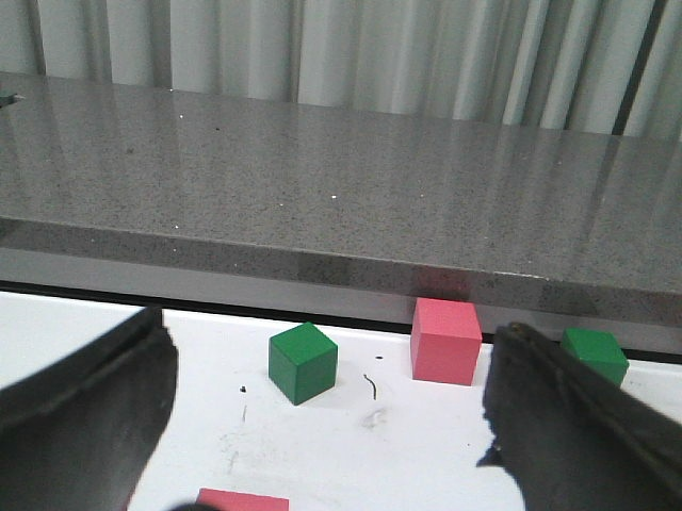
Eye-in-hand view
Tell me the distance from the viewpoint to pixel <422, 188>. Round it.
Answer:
Pixel <422, 188> appears at a camera distance of 74 centimetres.
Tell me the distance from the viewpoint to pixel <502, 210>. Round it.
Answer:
Pixel <502, 210> appears at a camera distance of 69 centimetres.
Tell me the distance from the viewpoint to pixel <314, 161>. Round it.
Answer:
Pixel <314, 161> appears at a camera distance of 80 centimetres.
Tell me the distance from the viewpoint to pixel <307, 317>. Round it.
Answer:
Pixel <307, 317> appears at a camera distance of 60 centimetres.
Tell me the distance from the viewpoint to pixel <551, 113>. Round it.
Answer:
Pixel <551, 113> appears at a camera distance of 110 centimetres.
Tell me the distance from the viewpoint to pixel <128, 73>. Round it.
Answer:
Pixel <128, 73> appears at a camera distance of 113 centimetres.
